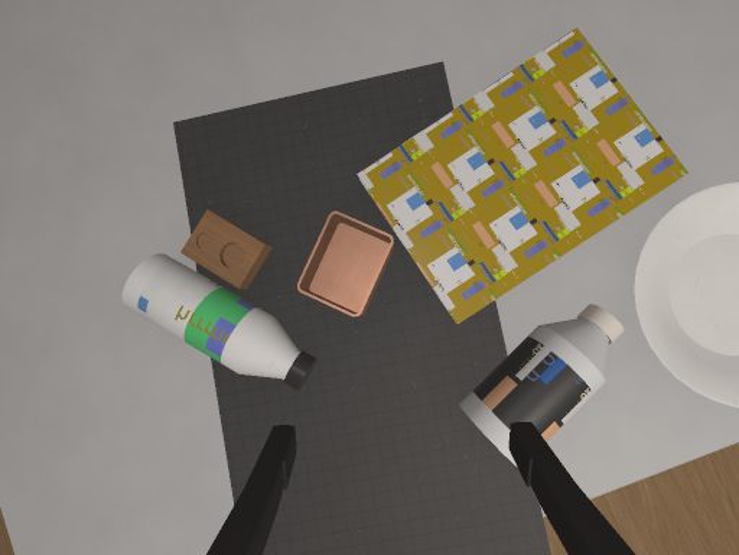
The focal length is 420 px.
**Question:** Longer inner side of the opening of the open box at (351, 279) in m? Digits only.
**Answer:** 0.066

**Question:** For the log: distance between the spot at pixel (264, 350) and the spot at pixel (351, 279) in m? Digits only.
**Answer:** 0.095

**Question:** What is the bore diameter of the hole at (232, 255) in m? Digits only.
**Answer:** 0.022

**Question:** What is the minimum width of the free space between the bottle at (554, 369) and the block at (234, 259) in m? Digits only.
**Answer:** 0.203

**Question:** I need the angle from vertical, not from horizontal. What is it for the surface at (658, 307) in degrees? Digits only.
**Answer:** 62

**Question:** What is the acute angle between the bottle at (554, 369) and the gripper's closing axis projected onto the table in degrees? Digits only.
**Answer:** 44

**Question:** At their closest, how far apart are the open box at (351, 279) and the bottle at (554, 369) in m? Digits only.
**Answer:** 0.104

